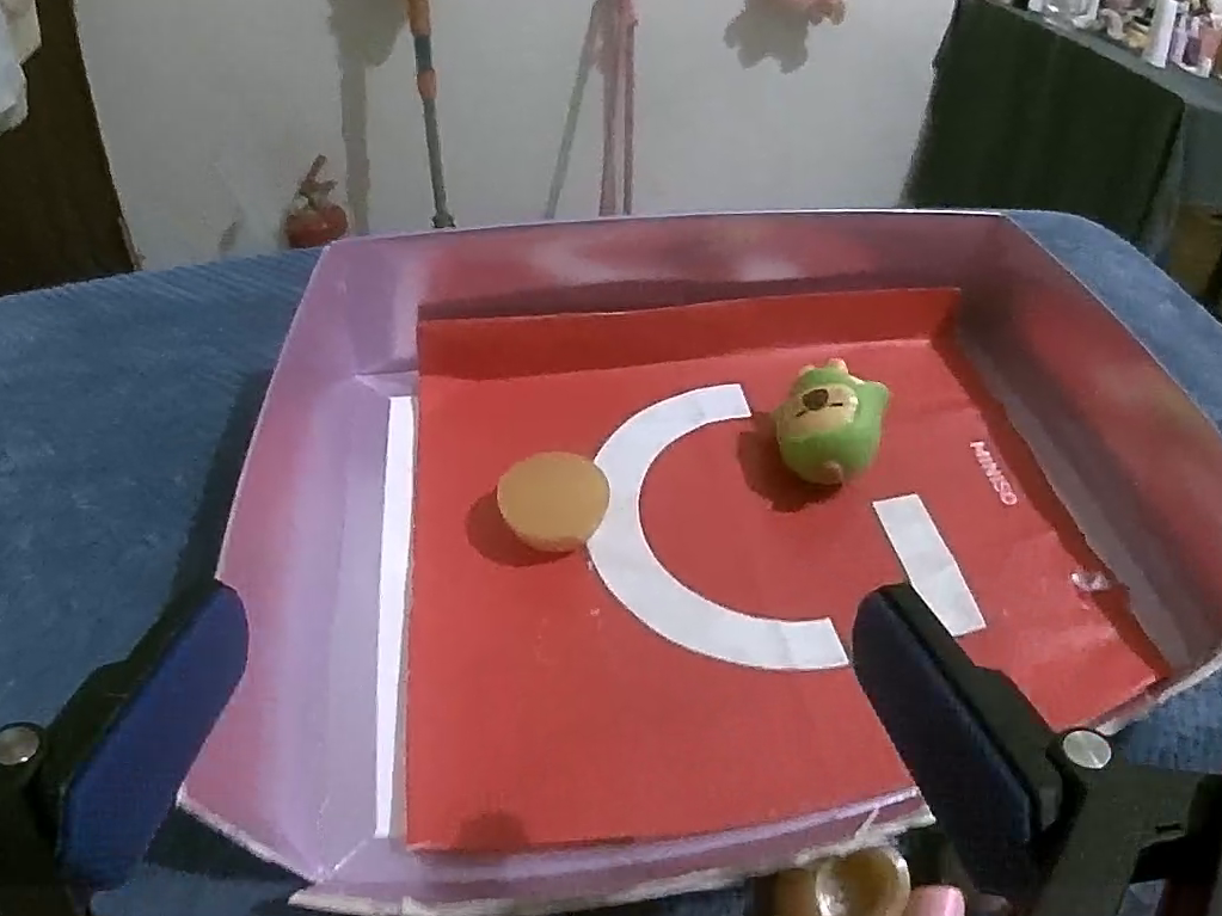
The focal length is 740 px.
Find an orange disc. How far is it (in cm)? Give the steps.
Position in the image: (554, 497)
Opposite edges: (497, 502), (607, 502)
Span in the image = 607 - 497 = 110 px
Actual span ~ 3.7 cm
Depth = focal length * actual span / span in the image = 740 * 3.7 / 110 = 24.9 cm
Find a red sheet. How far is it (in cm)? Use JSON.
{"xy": [554, 723], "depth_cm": 19.7}
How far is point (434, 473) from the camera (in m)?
0.277
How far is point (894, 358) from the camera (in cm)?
31.7
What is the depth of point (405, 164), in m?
1.434
